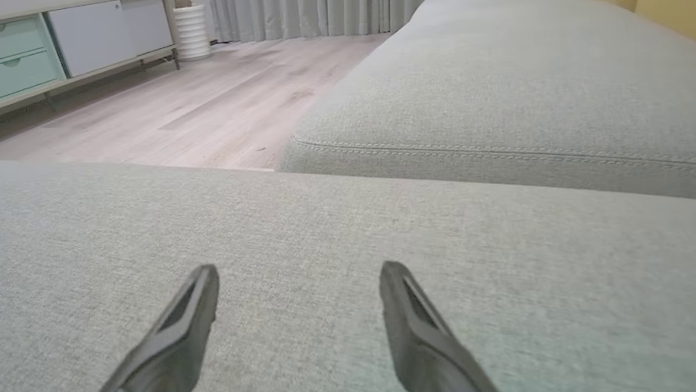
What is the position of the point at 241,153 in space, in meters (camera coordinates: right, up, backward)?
(-0.356, 0.143, -1.340)

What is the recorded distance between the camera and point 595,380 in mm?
117

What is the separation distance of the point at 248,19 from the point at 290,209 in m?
3.889

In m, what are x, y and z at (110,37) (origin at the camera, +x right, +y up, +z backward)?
(-1.348, 0.909, -2.230)

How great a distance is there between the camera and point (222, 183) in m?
0.272

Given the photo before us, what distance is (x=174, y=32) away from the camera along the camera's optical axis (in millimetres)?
2867

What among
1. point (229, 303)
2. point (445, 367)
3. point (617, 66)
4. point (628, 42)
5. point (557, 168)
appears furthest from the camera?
point (628, 42)

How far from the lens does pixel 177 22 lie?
288.7cm

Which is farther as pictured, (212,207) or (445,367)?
(212,207)

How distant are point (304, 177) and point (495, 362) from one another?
0.181m

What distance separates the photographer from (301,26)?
359.8 centimetres

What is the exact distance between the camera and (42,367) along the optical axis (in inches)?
4.72

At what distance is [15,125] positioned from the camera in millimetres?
1915

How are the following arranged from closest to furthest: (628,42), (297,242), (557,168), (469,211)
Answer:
(297,242), (469,211), (557,168), (628,42)

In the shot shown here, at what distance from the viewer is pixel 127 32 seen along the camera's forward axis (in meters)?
2.365

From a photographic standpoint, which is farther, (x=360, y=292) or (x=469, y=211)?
(x=469, y=211)

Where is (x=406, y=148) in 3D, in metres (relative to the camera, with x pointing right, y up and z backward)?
(0.057, 0.046, -0.425)

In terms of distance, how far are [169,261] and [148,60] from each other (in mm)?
3267

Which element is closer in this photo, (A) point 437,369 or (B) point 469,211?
(A) point 437,369

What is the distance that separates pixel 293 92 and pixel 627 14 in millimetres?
1385

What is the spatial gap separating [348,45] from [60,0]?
6.098 ft

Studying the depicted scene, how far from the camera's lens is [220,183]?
0.272m

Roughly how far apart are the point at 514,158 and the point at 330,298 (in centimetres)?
30.2
